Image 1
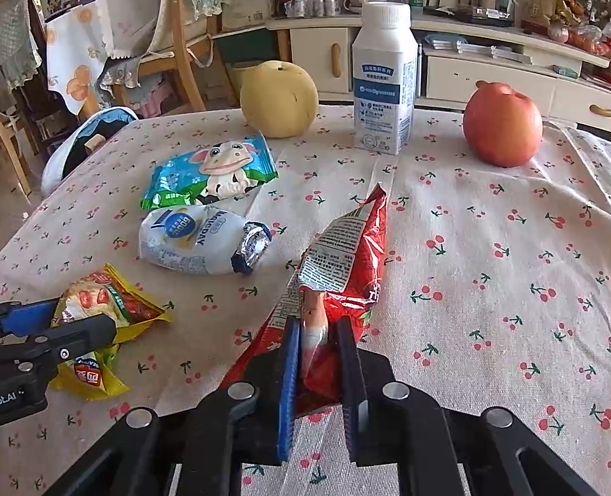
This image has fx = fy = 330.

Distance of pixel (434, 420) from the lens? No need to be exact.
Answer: Approximately 6 cm.
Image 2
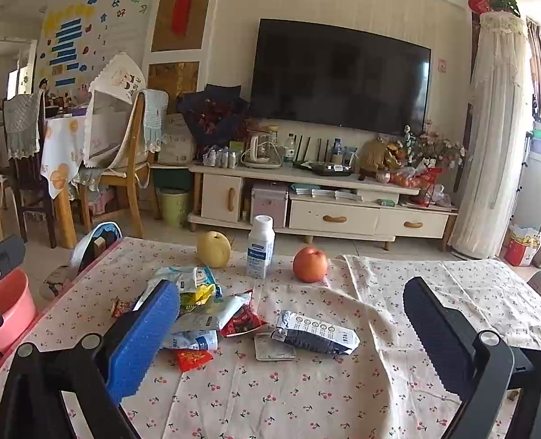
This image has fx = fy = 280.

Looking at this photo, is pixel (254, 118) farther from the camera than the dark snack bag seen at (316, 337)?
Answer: Yes.
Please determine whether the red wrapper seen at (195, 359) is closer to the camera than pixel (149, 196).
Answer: Yes.
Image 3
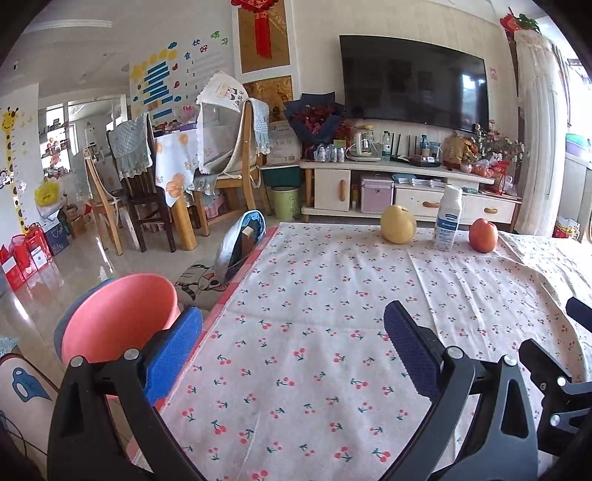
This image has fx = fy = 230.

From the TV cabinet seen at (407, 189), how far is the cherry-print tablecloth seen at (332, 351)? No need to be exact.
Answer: Approximately 139 cm.
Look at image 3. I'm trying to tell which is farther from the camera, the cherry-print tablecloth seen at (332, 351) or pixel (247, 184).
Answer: Pixel (247, 184).
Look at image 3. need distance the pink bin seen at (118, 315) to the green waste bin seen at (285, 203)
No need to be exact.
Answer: Approximately 145 cm.
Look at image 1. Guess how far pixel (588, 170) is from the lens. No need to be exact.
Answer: Approximately 24 cm.
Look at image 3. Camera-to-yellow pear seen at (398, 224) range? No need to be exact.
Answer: Approximately 42 cm.
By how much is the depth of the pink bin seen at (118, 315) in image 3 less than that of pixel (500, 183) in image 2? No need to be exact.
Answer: 104 cm.
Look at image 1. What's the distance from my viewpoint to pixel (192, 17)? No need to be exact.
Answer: Approximately 106 cm.
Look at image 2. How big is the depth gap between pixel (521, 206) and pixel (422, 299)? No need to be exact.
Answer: Approximately 150 cm.
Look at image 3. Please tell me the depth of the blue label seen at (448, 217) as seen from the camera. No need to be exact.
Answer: Approximately 38 cm.
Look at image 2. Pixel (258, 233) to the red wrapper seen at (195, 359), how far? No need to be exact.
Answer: Approximately 29 cm.
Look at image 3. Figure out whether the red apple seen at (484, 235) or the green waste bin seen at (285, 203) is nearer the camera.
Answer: The red apple.
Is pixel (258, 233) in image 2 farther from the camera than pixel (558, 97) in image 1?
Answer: No.
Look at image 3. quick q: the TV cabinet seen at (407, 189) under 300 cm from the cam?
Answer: Yes.
